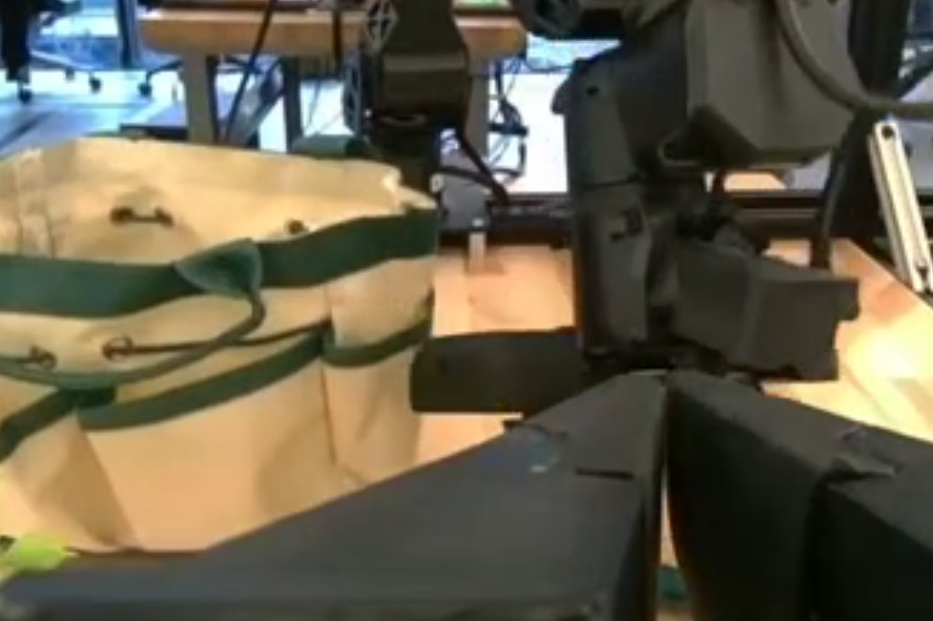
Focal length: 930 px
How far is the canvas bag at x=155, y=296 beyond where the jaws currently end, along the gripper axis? Something like 7.7 inches.
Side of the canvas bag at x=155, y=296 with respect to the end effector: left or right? Confirmed: left.
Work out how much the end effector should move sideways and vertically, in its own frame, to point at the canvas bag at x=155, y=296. The gripper should go 6.1 inches left and 2.5 inches down.
